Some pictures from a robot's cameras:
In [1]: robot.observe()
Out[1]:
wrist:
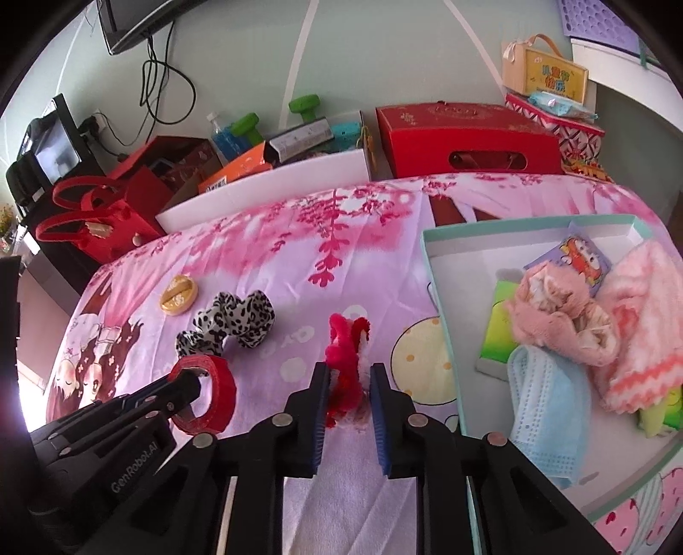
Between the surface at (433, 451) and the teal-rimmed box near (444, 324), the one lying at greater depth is the teal-rimmed box near (444, 324).
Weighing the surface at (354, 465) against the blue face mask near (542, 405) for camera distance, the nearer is the blue face mask near (542, 405).
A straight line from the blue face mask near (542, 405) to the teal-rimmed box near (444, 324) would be 7.5 cm long.
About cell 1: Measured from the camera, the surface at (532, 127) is 31.3 cm away.
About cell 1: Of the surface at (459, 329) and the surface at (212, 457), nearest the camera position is the surface at (212, 457).
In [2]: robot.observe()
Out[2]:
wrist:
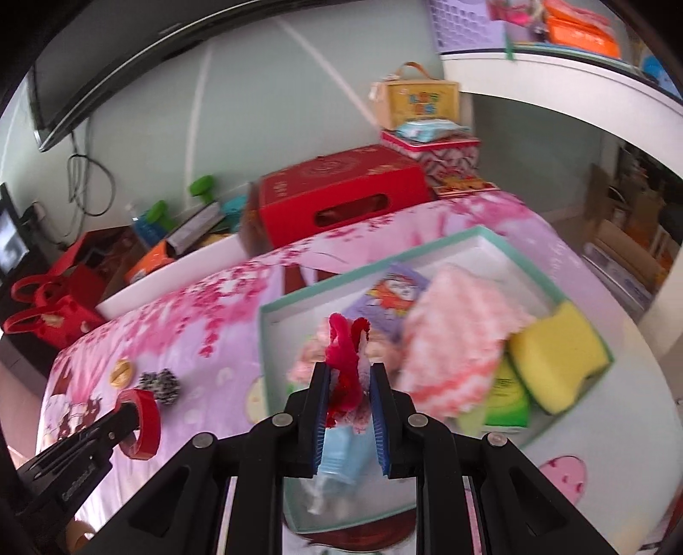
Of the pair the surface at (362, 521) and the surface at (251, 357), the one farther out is the surface at (251, 357).
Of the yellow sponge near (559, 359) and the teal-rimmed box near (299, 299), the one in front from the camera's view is the yellow sponge.
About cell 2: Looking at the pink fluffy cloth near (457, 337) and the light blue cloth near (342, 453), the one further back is the pink fluffy cloth.
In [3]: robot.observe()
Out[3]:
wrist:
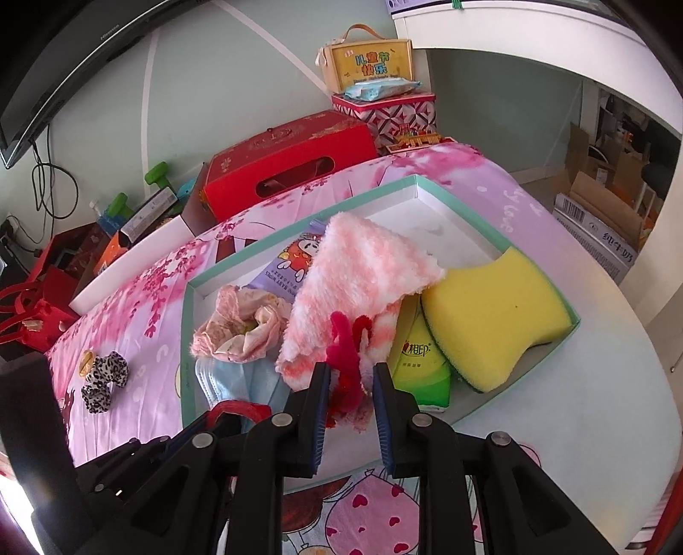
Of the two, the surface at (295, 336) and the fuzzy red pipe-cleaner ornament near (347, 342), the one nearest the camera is the fuzzy red pipe-cleaner ornament near (347, 342).
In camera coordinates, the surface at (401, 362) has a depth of 15.4 cm.
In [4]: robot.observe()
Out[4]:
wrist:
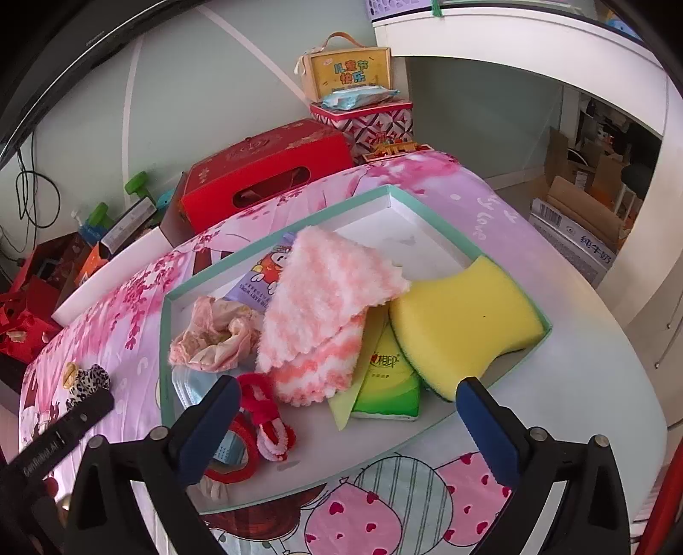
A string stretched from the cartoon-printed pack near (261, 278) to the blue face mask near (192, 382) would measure 11.3 cm.
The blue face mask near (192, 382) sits 16.0 cm from the camera.
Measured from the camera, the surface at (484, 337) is 13.6 cm away.
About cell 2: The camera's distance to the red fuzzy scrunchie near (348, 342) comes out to 12.2 cm.
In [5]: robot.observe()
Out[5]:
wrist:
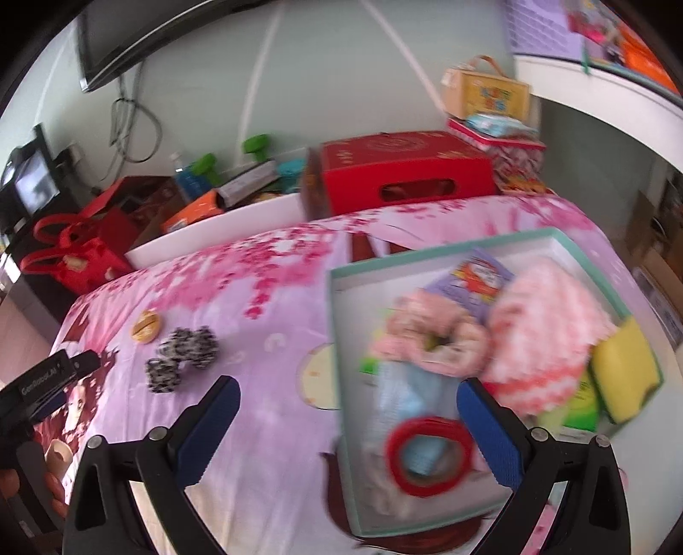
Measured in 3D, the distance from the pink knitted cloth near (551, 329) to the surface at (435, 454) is 11.4 cm.
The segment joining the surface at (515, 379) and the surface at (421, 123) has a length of 67.6 cm.
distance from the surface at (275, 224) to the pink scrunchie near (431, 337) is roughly 33.4 cm
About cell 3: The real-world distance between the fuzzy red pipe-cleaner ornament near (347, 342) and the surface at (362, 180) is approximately 28.1 cm.
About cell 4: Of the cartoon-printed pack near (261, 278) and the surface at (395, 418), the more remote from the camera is the cartoon-printed pack near (261, 278).
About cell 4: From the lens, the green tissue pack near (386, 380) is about 15.3 cm away.
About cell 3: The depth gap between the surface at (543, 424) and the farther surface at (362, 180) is 20.9 cm.
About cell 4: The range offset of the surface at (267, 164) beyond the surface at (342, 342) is 26.9 cm.
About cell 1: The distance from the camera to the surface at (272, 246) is 28.1 cm.
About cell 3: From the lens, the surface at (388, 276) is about 14.7 cm away.
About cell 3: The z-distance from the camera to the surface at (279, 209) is 34.0 cm.
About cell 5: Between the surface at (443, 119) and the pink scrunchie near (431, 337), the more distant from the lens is the surface at (443, 119).
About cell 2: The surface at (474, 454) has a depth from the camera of 6.3 cm.
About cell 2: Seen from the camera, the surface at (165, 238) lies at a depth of 38.3 cm.
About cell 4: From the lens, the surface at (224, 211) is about 42.6 cm away.
